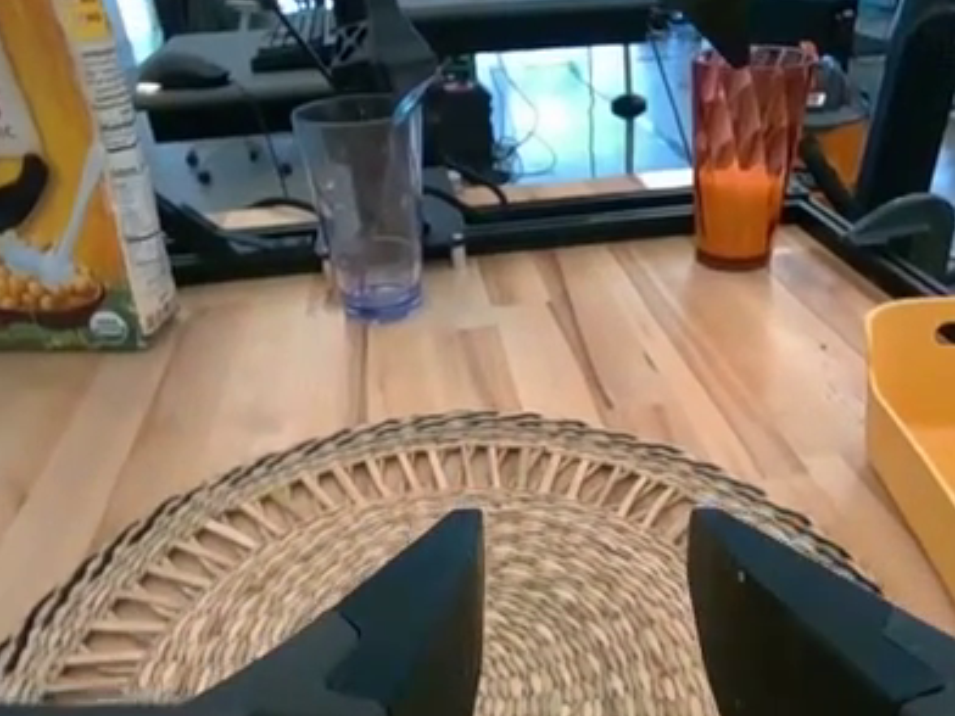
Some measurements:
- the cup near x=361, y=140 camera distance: 51.1 cm.
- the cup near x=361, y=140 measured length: 16.2 cm.
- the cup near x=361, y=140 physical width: 7.2 cm.
